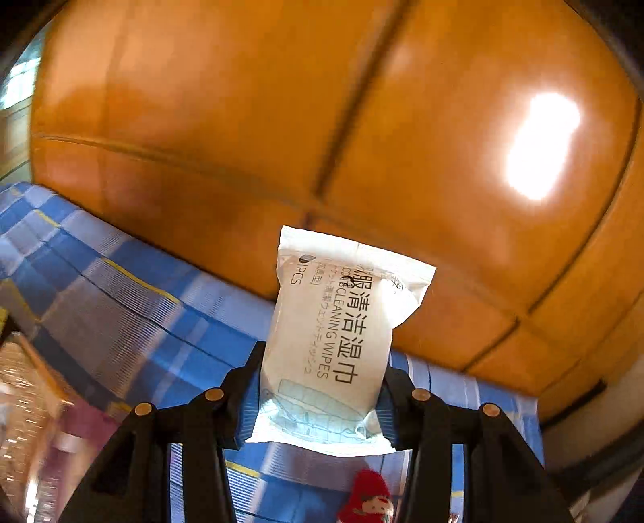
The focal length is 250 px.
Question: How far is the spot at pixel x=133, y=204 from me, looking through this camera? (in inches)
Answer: 13.6

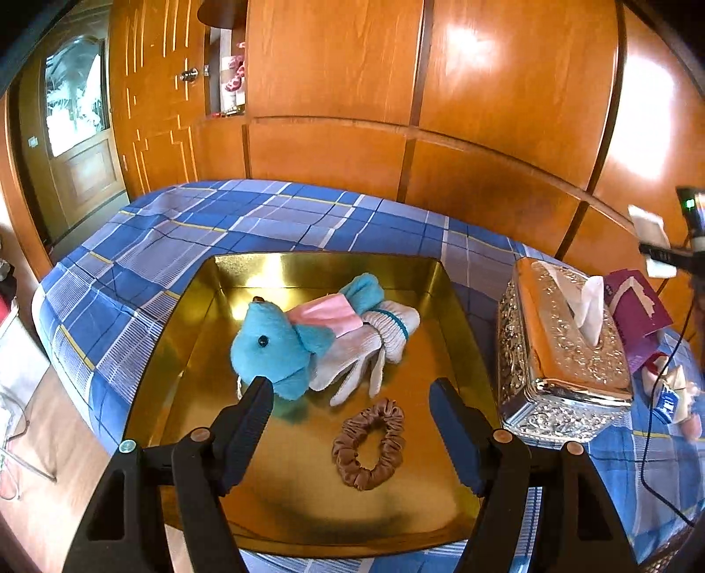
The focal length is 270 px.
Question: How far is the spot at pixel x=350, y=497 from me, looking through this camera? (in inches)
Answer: 6.7

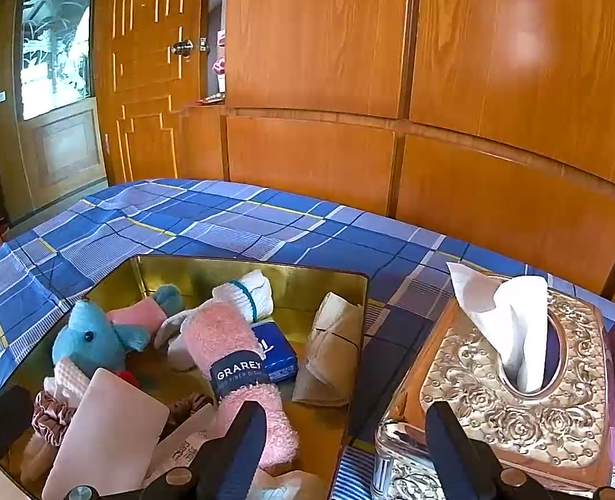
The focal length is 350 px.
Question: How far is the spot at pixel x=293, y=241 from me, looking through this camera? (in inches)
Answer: 19.2

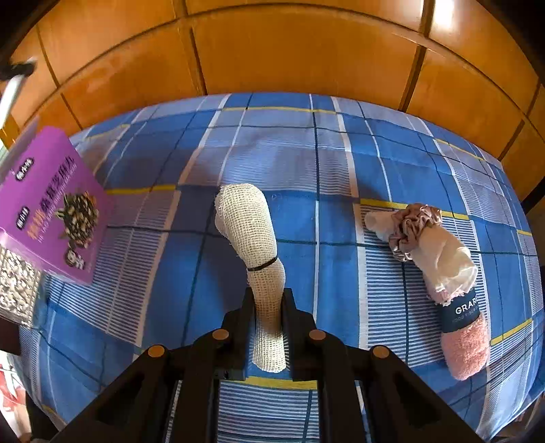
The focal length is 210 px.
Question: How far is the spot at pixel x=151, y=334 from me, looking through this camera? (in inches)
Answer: 5.3

